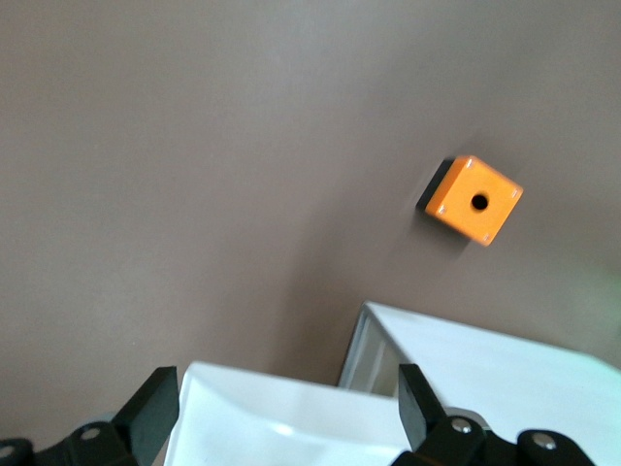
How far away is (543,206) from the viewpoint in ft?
1.63

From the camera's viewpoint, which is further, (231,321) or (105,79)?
(231,321)

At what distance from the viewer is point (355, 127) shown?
0.45 metres

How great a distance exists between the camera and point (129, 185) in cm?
44.1

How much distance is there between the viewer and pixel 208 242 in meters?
0.46

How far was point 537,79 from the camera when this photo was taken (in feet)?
1.52

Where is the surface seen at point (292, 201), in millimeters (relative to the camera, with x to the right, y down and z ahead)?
(-25, -41, 463)

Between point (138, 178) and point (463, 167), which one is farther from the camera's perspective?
point (138, 178)

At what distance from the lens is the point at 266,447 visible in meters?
0.23

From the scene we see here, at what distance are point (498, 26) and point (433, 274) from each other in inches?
12.33

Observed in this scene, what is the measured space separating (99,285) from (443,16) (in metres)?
0.53

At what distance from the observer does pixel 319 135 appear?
1.481 feet

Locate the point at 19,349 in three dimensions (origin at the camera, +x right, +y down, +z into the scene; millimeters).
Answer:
(-364, 144, 462)

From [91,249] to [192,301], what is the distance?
135 mm

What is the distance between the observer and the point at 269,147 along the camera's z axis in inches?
17.65

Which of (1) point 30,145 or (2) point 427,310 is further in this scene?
(2) point 427,310

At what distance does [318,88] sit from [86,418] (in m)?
0.51

